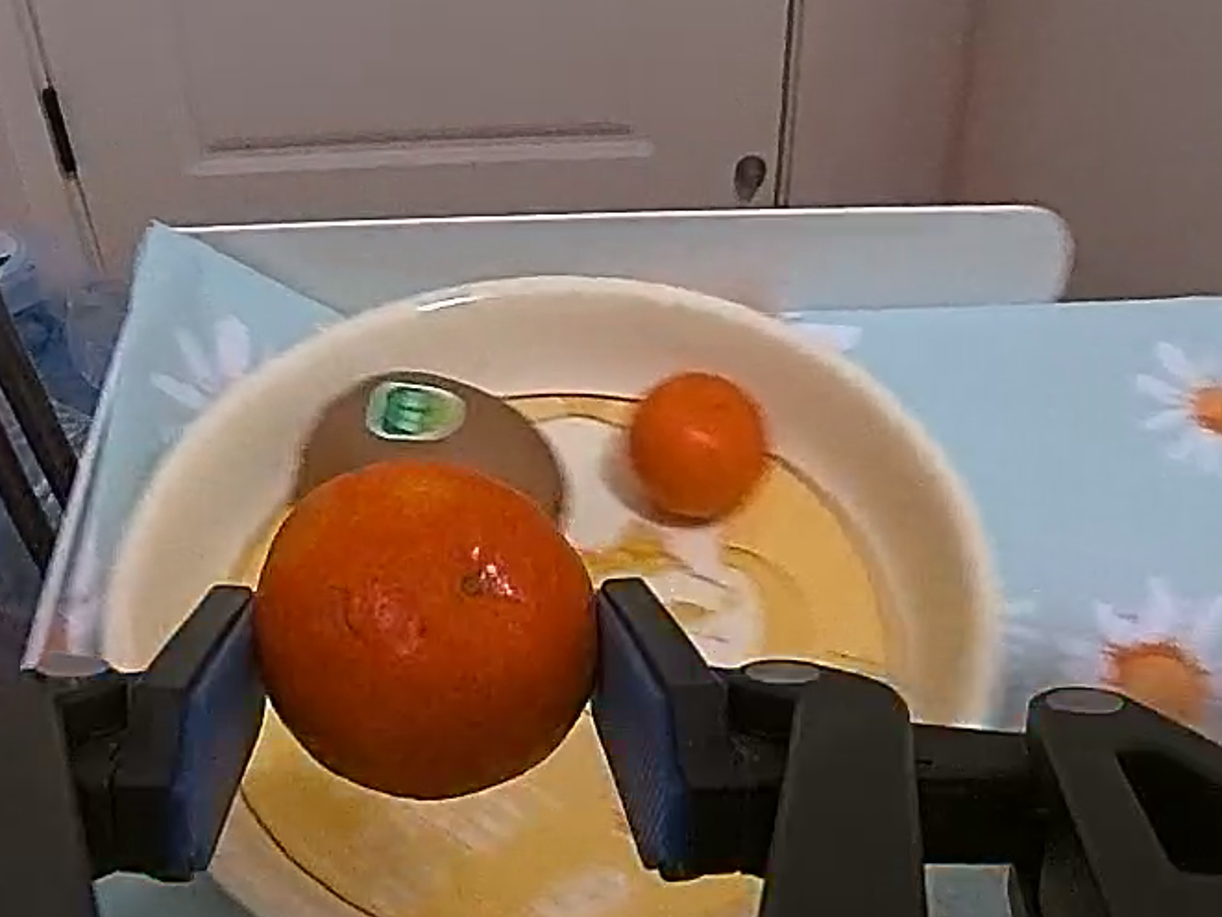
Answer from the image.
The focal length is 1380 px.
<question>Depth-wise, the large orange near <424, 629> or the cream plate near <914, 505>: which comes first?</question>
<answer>the large orange</answer>
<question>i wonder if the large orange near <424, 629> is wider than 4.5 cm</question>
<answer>no</answer>
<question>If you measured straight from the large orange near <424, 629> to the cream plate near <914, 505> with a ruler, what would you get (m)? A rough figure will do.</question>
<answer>0.22 m</answer>
